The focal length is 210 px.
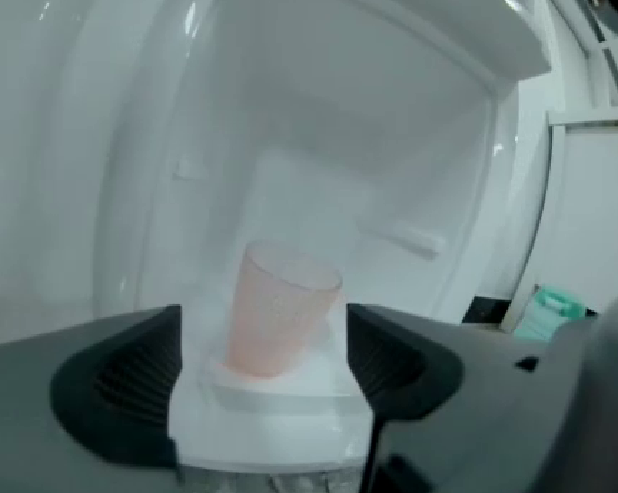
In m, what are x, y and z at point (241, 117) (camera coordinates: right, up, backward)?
(-0.081, 0.159, -0.226)

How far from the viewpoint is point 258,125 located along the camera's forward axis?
237 mm

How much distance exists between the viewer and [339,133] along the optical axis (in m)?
0.257

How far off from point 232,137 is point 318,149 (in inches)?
4.44

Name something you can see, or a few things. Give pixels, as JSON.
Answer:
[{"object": "small white drip tray", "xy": [273, 399]}, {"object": "white water dispenser", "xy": [355, 96]}, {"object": "translucent pink cup", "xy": [282, 313]}]

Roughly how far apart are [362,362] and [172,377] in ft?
0.253

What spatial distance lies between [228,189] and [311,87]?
169mm

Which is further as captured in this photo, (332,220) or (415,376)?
(332,220)

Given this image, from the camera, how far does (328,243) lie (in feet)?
1.011

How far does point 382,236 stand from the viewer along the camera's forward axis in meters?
0.282

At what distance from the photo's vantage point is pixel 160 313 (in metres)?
0.071

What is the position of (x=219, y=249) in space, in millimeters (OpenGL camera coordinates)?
(-119, -7, -276)

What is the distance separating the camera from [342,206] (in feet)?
0.962

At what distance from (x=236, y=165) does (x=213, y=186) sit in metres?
0.041

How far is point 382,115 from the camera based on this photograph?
240 mm

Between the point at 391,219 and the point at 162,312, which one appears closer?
the point at 162,312

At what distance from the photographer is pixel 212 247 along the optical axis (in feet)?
0.894

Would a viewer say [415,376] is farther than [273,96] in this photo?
No
